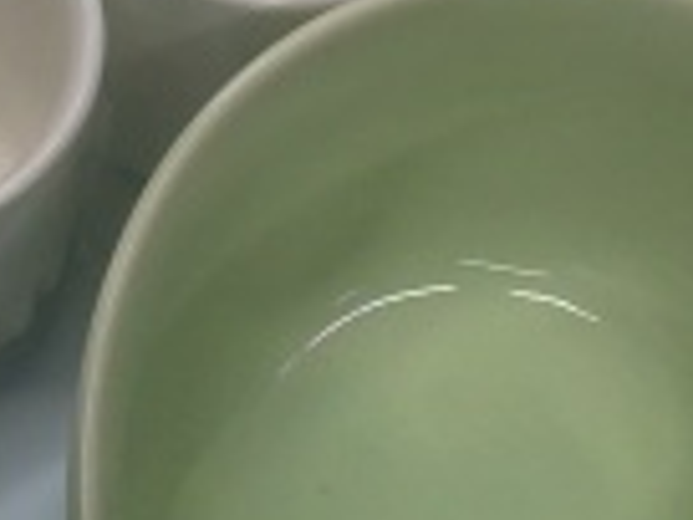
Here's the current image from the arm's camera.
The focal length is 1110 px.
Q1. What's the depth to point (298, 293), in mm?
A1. 158

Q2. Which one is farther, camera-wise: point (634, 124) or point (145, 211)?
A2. point (634, 124)

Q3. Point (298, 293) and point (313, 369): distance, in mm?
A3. 13

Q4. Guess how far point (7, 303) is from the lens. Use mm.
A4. 164

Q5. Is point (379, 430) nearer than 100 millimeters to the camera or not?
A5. No

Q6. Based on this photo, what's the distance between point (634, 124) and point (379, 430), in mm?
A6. 57

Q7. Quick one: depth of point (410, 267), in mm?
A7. 168

